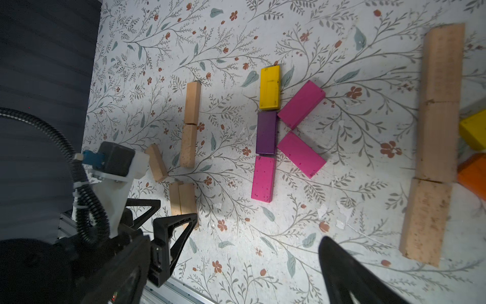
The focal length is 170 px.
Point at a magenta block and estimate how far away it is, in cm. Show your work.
Location: (309, 95)
Opposite edges: (293, 97), (309, 112)
Size in pixels = sqrt((309 - 293)**2 + (112 - 97)**2) = 22 px
Physical size ~ 3.0 cm
Distance from the camera = focal length * physical size / size in pixels = 170 * 3.0 / 22 = 23.2 cm
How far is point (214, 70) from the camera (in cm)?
32.7
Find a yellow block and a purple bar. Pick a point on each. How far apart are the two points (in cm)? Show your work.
Yellow block: at (270, 73), depth ~ 25.8 cm
Purple bar: at (267, 116), depth ~ 25.5 cm
Gap across the image ~ 6.2 cm
Depth gap = 25.8 - 25.5 = 0.3 cm
Distance = sqrt(gap across the image**2 + depth gap**2) = sqrt(6.2**2 + 0.3**2) = 6.2 cm
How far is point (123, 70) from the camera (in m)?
0.467
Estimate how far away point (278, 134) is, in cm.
25.9
